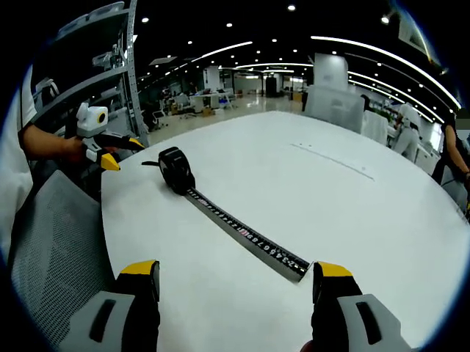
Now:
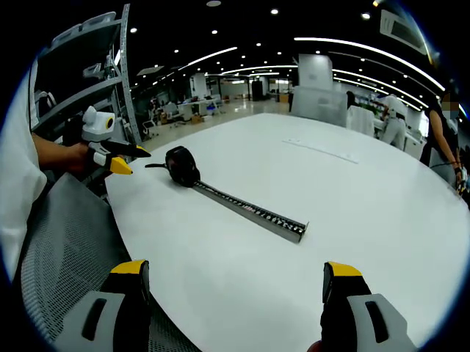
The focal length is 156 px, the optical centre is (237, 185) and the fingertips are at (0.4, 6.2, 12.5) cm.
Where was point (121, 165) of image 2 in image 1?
[110, 162]
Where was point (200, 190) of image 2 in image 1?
[192, 200]
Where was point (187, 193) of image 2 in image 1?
[179, 199]
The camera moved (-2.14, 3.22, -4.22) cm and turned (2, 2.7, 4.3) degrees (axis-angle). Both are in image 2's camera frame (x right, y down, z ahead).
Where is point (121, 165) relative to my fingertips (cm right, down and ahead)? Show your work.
In image 1: (110, 162)
Lens distortion: too large to triangulate
Estimated depth ≈ 21.7 cm
Right of the camera ≈ -20.4 cm
Down from the camera ≈ -3.6 cm
Offset = (right, down, depth) - fingertips = (-20.4, -3.6, 21.7) - (0.4, 6.2, 12.5) = (-20.8, -9.8, 9.2) cm
Is that point where the fingertips would close? no
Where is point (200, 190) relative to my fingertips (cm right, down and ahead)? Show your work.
In image 1: (192, 200)
Lens distortion: too large to triangulate
Estimated depth ≈ 32.2 cm
Right of the camera = (x - centre x) * depth / focal length = (200 - 237) * 32.2 / 156 = -7.6 cm
Down from the camera = (y - centre y) * depth / focal length = (190 - 185) * 32.2 / 156 = 1.0 cm
Offset = (right, down, depth) - fingertips = (-7.6, 1.0, 32.2) - (0.4, 6.2, 12.5) = (-8.0, -5.2, 19.7) cm
Is that point where the fingertips would close? no
